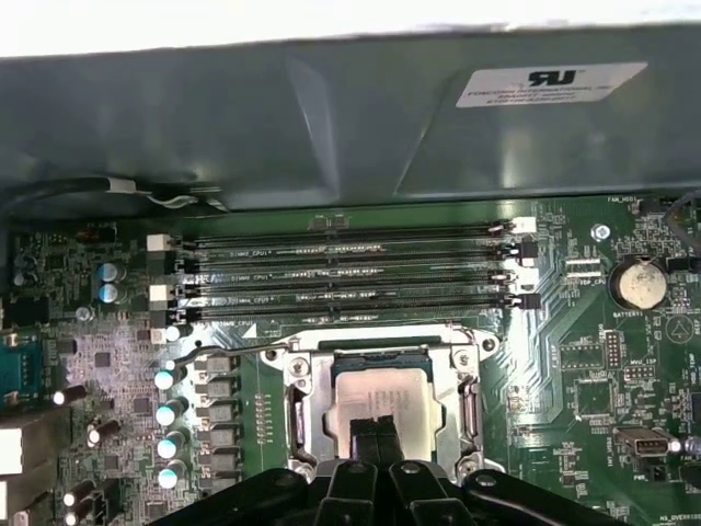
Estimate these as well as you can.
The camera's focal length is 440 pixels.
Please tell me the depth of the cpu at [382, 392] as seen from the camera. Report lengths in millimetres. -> 180
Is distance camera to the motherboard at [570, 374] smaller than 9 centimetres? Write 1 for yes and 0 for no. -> 0
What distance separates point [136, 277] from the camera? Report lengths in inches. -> 7.5
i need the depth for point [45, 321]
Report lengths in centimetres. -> 18.7
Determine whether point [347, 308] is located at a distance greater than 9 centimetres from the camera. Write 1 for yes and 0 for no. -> 1
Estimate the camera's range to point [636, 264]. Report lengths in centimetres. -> 18.3
